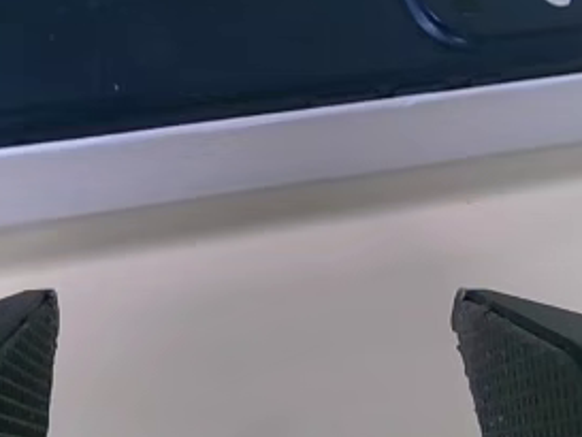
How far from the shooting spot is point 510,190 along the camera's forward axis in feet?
0.58

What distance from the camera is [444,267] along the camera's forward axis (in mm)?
160

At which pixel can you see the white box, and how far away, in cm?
[195,158], 15.0 cm

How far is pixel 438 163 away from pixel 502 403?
3.52 inches

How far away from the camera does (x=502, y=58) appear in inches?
6.89

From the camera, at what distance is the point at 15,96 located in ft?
0.46

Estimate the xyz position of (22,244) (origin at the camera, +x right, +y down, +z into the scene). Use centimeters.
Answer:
(-4.7, 0.4, 14.4)

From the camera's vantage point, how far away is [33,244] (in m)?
0.14

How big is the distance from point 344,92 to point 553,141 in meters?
0.05

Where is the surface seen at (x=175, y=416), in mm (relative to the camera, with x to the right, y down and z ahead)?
(-18, 31, 129)

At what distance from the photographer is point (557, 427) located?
7.9cm

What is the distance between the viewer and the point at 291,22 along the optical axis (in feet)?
0.55

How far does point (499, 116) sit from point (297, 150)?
0.04 meters

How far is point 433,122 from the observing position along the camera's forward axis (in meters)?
0.17
